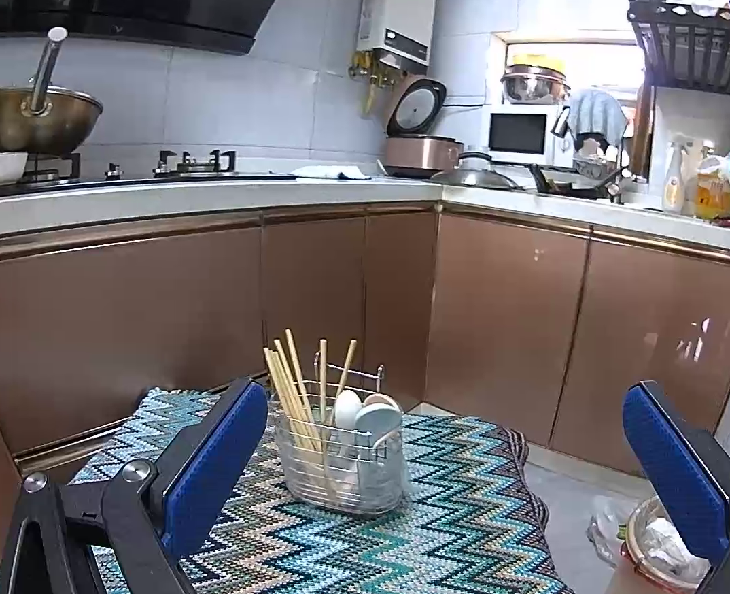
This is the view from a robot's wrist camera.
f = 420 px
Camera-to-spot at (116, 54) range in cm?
87.4 cm
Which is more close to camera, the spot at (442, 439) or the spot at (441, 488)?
the spot at (441, 488)
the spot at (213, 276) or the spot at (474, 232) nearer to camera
the spot at (213, 276)
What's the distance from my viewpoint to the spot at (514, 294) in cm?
108.4 cm
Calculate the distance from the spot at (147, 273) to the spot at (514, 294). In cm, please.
89.2 cm
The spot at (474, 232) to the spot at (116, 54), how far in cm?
116.2 cm
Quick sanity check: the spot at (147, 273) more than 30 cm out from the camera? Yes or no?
yes
